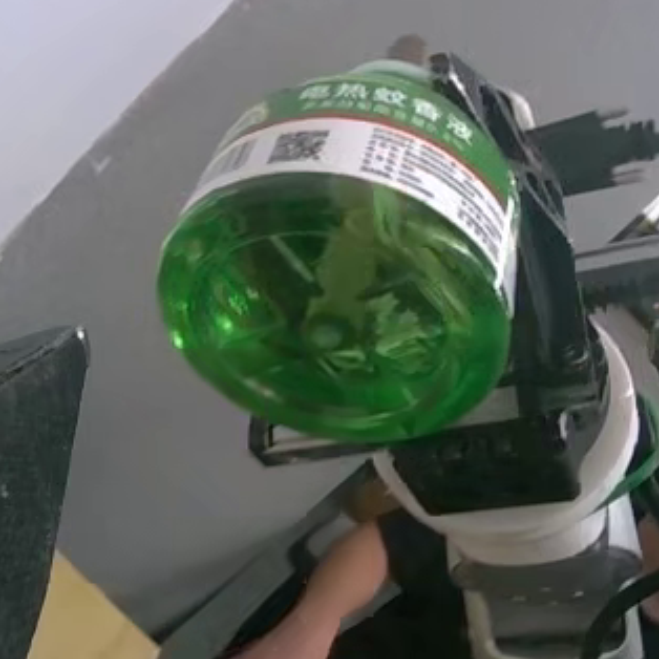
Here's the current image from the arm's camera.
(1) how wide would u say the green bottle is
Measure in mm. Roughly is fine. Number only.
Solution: 51
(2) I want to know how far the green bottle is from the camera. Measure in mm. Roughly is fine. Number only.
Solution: 124
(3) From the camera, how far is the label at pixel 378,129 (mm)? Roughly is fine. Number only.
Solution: 123
